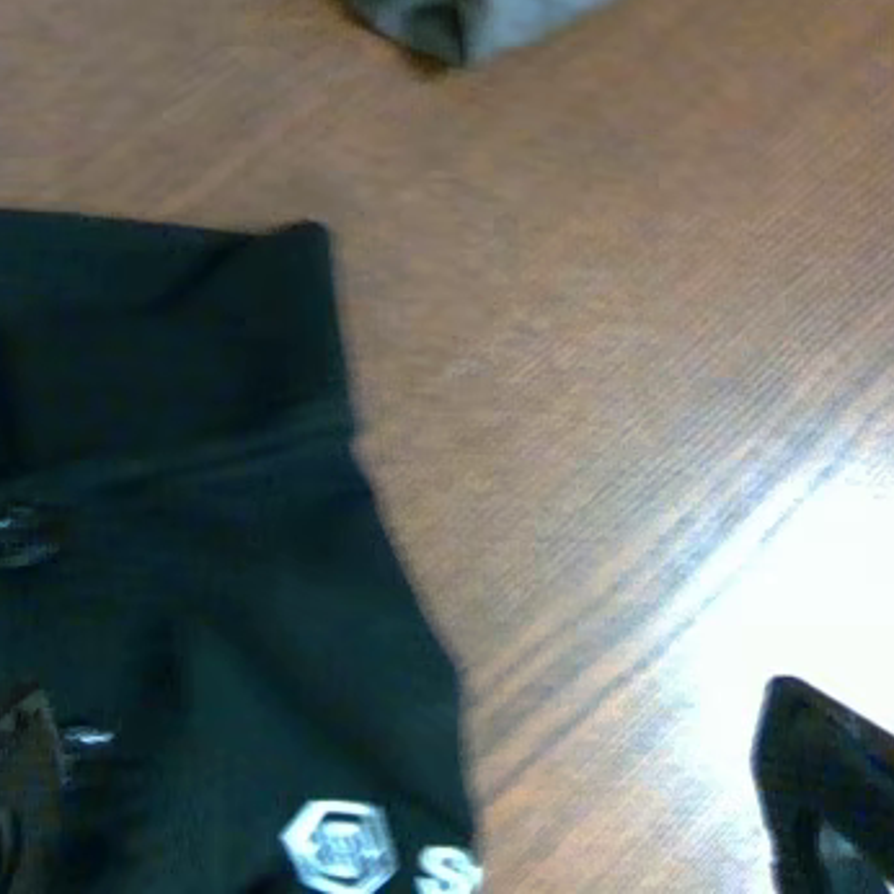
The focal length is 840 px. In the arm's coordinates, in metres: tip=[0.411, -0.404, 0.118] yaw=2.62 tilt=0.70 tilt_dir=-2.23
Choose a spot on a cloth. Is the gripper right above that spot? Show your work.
Cloth: pixel (458, 11)
Going straight down, the gripper lands at: (350, 676)
Error right in the image ≈ 0.023 m
Error up in the image ≈ 0.179 m
Image right, in the arm's axes = (cos(yaw), sin(yaw)) = (cos(2.62), sin(2.62)) = (-0.867, 0.498)
Image up, in the arm's axes = (-sin(yaw), cos(yaw)) = (-0.498, -0.867)
Move = error right × image right + error up × image up = 0.023 × (-0.867, 0.498) + 0.179 × (-0.498, -0.867) = (-0.109, -0.144) m
Goal = tip + move = (0.411, -0.404) + (-0.109, -0.144) = (0.302, -0.548) m
Length of the move = √((-0.109)² + (-0.144)²) = 0.181 m
Lined up (within 0.02 m)? 0.181 ≥ 0.02, so no
